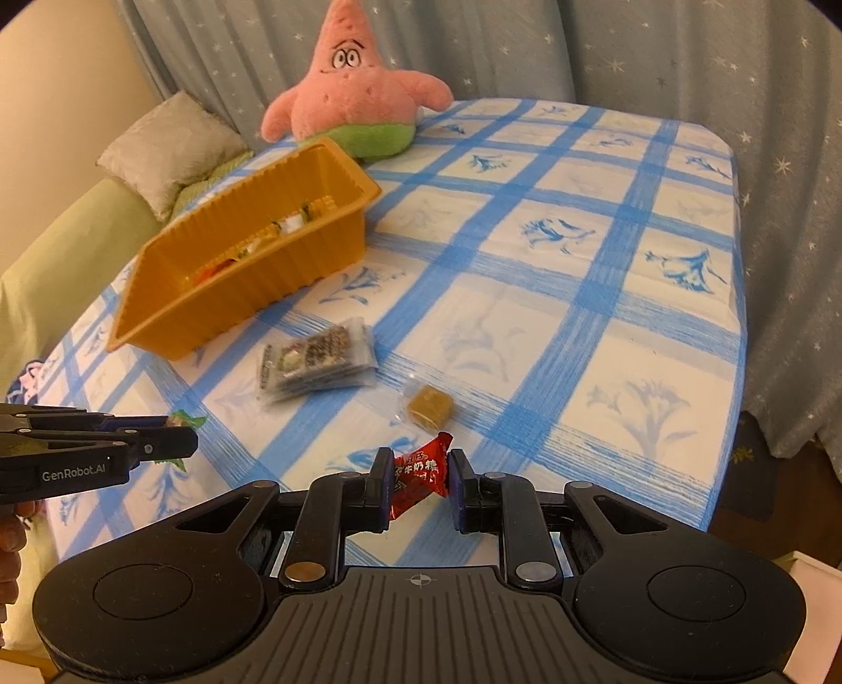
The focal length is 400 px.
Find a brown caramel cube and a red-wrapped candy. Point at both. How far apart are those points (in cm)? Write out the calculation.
Brown caramel cube: pixel (432, 408), depth ≈ 21.2 cm
Red-wrapped candy: pixel (418, 473), depth ≈ 13.6 cm
Gap in the image plane ≈ 1.7 cm
Depth gap = 21.2 − 13.6 = 7.6 cm
Straight-line distance = √(gap in the image plane² + depth gap²) = √(1.7² + 7.6²) = 7.8 cm
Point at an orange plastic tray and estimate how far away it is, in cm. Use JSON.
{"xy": [295, 274], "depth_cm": 31.4}
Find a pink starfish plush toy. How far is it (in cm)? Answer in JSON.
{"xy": [352, 100], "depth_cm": 38.2}
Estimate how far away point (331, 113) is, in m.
0.392
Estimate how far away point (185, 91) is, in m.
1.043
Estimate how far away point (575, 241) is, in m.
0.282
